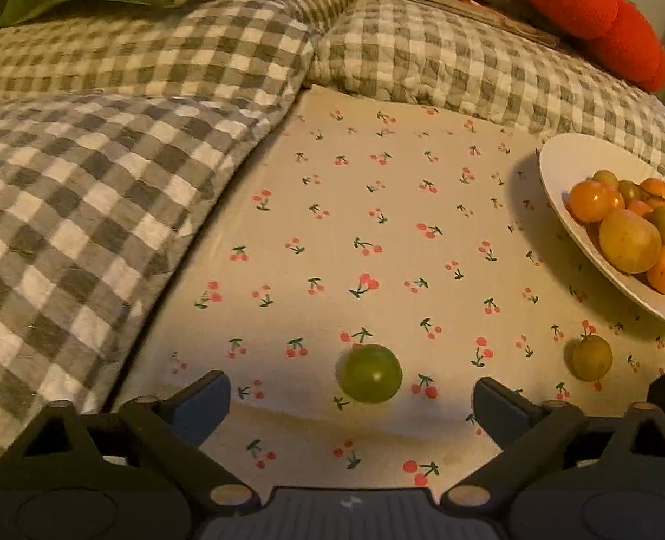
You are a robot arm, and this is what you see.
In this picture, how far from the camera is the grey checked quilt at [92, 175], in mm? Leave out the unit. 185
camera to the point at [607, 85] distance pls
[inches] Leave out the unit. 14.4
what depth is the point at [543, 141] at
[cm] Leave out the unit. 35.0
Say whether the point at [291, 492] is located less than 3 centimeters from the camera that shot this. No.
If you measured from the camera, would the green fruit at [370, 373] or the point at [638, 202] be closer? green fruit at [370, 373]
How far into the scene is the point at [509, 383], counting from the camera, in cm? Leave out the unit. 19.9
